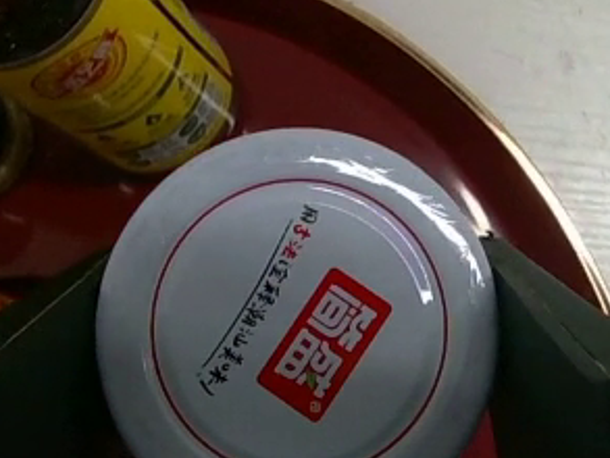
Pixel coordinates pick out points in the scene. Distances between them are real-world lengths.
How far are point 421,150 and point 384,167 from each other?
0.329 ft

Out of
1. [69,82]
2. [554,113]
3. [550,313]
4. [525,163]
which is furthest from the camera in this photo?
[554,113]

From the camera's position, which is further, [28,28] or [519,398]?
[28,28]

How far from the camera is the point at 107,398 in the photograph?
120 millimetres

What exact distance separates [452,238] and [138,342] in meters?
0.050

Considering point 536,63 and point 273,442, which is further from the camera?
point 536,63

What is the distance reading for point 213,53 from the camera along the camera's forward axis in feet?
0.654

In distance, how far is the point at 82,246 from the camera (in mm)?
235

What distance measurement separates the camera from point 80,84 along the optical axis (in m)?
0.148

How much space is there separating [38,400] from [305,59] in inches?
6.00

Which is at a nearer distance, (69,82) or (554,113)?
(69,82)

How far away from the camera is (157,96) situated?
172mm

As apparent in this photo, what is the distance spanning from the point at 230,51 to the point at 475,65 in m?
0.071

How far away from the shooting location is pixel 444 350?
124mm

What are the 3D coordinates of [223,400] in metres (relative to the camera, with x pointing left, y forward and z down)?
(0.012, 0.126, 0.026)

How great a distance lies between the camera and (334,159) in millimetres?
127

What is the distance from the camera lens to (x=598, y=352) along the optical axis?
0.298ft

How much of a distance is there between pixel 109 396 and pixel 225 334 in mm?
19

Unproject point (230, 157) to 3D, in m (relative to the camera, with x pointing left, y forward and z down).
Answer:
(0.012, 0.129, -0.011)

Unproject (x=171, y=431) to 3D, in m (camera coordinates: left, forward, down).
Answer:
(0.020, 0.127, 0.030)

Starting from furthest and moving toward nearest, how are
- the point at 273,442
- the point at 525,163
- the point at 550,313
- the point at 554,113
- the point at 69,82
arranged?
1. the point at 554,113
2. the point at 525,163
3. the point at 69,82
4. the point at 273,442
5. the point at 550,313

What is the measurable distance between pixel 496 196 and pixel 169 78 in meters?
0.093

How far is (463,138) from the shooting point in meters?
0.213
